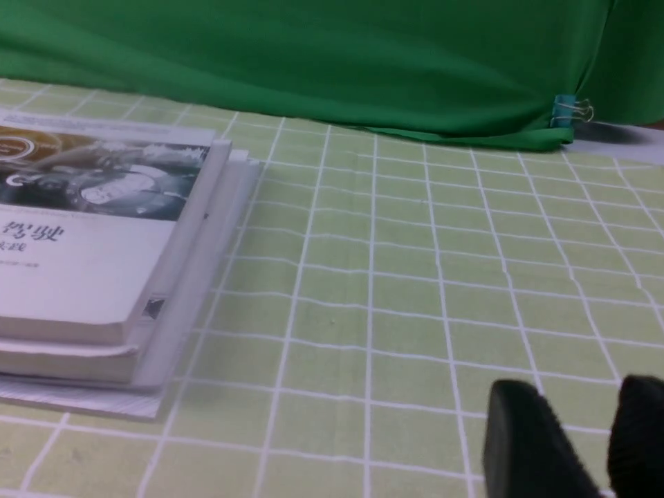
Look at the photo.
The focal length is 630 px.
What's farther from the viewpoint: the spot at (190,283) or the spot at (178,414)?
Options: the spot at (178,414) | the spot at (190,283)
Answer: the spot at (190,283)
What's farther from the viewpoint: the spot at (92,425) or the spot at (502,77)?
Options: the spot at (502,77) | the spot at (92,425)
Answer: the spot at (502,77)
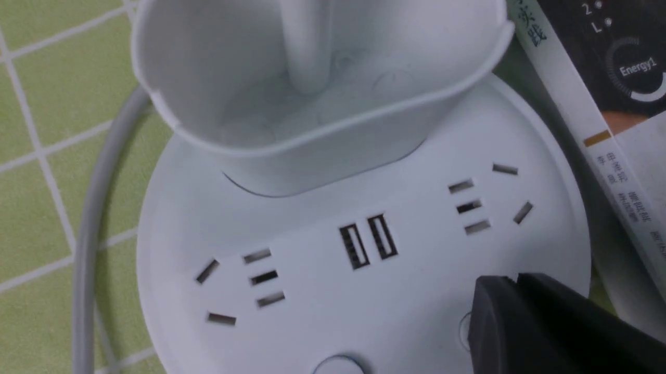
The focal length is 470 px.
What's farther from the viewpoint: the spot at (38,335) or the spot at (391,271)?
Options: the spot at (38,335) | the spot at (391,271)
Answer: the spot at (38,335)
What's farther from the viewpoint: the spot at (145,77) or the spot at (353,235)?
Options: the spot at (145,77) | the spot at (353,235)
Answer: the spot at (353,235)
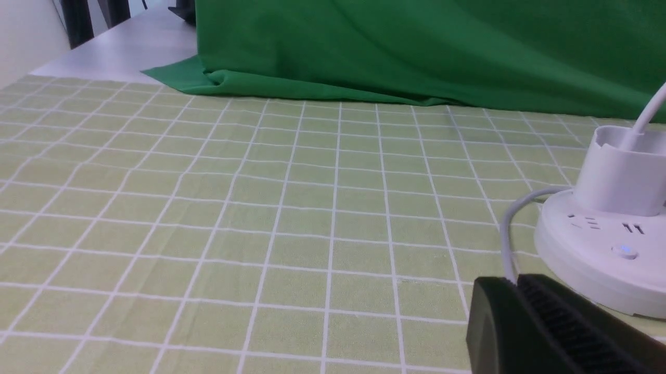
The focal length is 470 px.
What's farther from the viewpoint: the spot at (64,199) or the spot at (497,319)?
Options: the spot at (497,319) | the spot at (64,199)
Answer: the spot at (64,199)
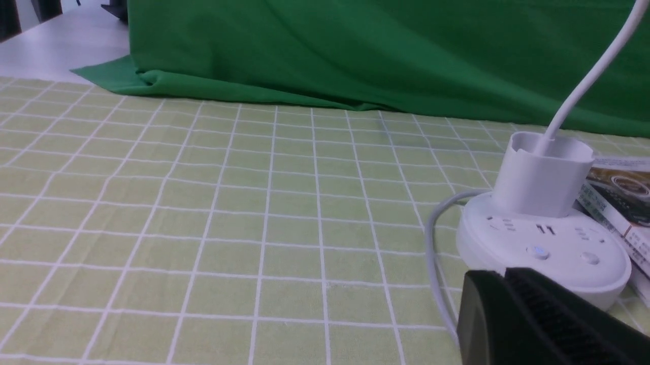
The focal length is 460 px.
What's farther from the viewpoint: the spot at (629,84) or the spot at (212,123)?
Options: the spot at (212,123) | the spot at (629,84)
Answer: the spot at (629,84)
